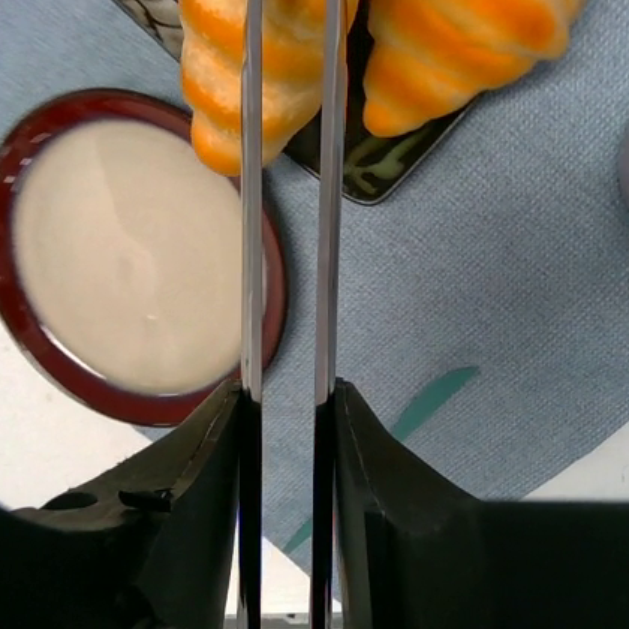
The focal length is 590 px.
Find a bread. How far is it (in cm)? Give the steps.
Pixel: (459, 29)
Edges: (373, 48), (565, 48)
Apparent size = 565 − 373 = 192 px
Real size ≈ 7.5 cm
Depth = focal length × real size ÷ apparent size = 590 × 7.5 ÷ 192 = 23.0 cm
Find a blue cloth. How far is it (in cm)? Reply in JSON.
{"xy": [505, 264], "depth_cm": 30.2}
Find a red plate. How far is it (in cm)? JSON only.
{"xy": [96, 104], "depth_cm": 31.6}
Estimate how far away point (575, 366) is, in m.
0.310
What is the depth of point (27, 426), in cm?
43.9
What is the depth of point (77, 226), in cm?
35.6
